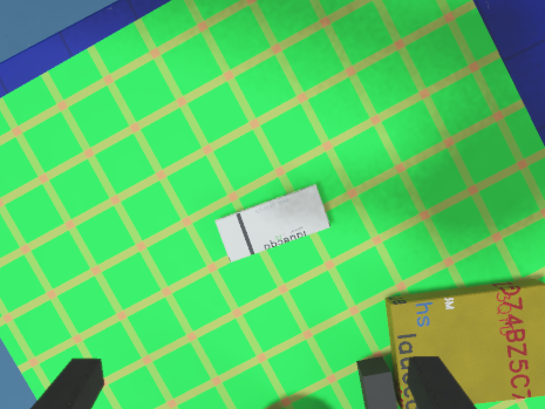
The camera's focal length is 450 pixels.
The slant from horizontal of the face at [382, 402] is 0 deg.
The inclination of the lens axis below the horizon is 86 deg.
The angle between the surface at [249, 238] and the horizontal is 0 deg.
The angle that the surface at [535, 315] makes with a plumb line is 90 deg.
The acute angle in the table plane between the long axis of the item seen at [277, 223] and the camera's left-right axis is 20 deg.
